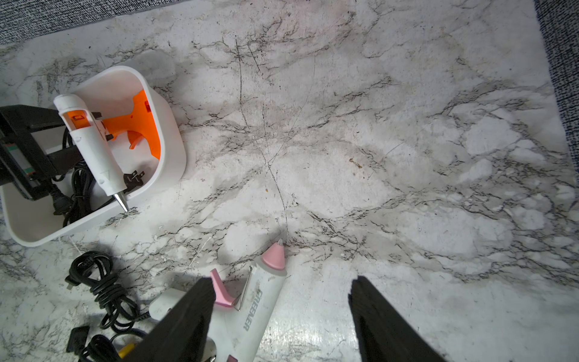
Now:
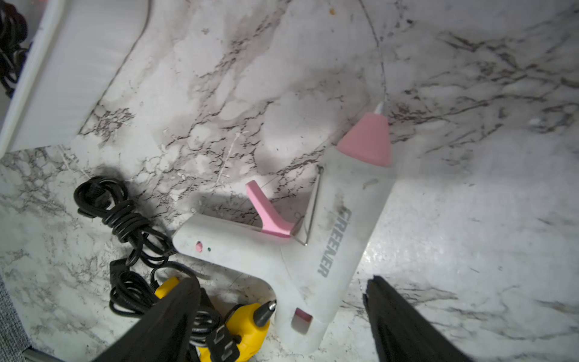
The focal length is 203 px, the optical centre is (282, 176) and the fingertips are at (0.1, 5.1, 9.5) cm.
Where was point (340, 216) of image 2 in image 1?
[257, 294]
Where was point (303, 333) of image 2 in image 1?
out of view
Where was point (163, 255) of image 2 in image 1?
[132, 320]
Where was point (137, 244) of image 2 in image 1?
[113, 311]
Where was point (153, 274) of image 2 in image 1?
[112, 341]
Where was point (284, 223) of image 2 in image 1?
[229, 297]
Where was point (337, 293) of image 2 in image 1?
[253, 342]
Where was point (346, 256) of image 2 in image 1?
[259, 318]
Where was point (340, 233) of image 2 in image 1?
[256, 304]
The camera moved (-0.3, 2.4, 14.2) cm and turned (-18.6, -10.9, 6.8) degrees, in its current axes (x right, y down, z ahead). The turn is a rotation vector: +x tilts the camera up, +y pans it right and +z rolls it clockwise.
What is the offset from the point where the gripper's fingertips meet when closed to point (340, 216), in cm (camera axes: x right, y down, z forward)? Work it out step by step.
Match in image 1: (257, 294)
Lens distortion: small
Without the rotation = (257, 294) rotated by (18.6, 10.9, -6.8) degrees = (306, 217)
Parallax in x = 306 - 340 = -34 px
Pixels from centre = 306 - 282 = 24 px
Depth = (focal length * move right - pixels from centre * move ahead) / parallax = (203 * (-0.3) - 24 * 14.2) / (-34) = (-60.9 - 340.8) / (-34) = -401.7 / (-34) = 11.8 cm
Right of the camera = (x - centre x) * depth / focal length = (340 - 282) * 11.8 / 203 = 3.4 cm
Down from the camera = (y - centre y) * depth / focal length = (216 - 176) * 11.8 / 203 = 2.3 cm
Offset = (right, down, depth) - fingertips = (3.4, 2.3, 11.8) - (0.1, 5.1, 9.5) = (3.3, -2.8, 2.3) cm
Between the fingers? no
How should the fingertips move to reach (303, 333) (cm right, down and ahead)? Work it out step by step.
Match in image 1: out of view, so can't triangulate
Estimated depth ≈ 13.7 cm
Right of the camera ≈ 1.4 cm
Down from the camera ≈ 9.9 cm
Offset = (right, down, depth) - fingertips = (1.4, 9.9, 13.7) - (0.1, 5.1, 9.5) = (1.3, 4.8, 4.2) cm
Between the fingers? no
